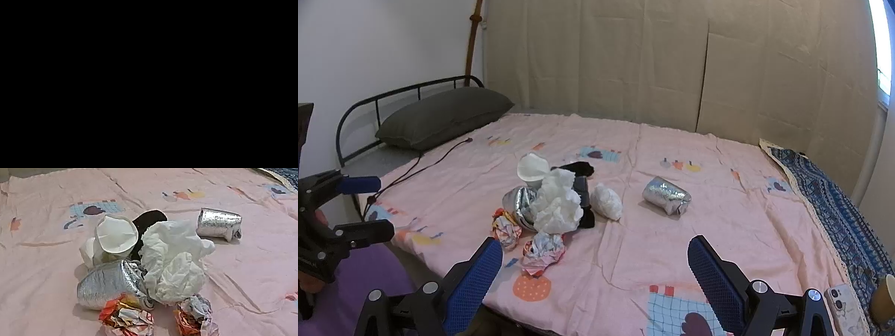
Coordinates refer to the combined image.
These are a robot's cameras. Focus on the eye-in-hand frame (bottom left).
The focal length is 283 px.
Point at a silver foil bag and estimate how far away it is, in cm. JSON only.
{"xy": [107, 285], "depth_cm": 31.3}
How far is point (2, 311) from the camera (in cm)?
34.0
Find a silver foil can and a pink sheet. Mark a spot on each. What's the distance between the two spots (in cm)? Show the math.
Silver foil can: pixel (219, 223), depth ≈ 47.5 cm
Pink sheet: pixel (2, 264), depth ≈ 43.2 cm
Offset in the image plane ≈ 37.6 cm
Depth offset = 47.5 − 43.2 = 4.3 cm
Straight-line distance = √(offset in the image plane² + depth offset²) = √(37.6² + 4.3²) = 37.8 cm
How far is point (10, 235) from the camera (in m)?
0.523
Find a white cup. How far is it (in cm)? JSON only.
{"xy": [117, 236], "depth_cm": 32.5}
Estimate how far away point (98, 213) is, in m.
0.602
